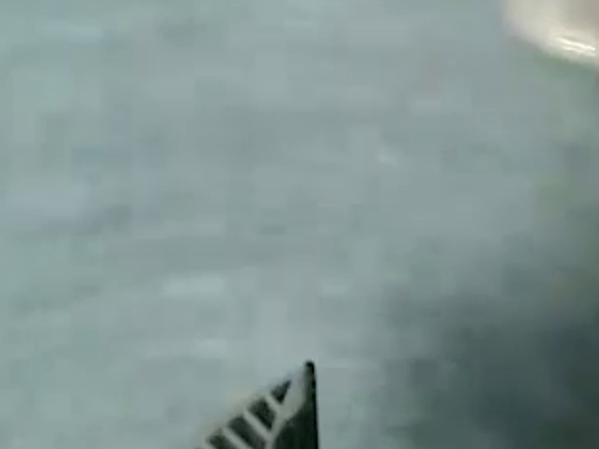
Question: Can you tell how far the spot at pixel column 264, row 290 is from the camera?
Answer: approx. 15.2 centimetres

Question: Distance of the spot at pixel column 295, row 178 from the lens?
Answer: approx. 15.4 centimetres

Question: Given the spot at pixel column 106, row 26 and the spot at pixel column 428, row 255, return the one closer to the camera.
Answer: the spot at pixel column 428, row 255

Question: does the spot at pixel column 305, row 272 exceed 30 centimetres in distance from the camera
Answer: no

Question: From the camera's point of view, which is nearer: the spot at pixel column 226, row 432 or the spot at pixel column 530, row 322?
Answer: the spot at pixel column 226, row 432

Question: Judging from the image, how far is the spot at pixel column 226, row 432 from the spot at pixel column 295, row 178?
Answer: approx. 5.7 centimetres

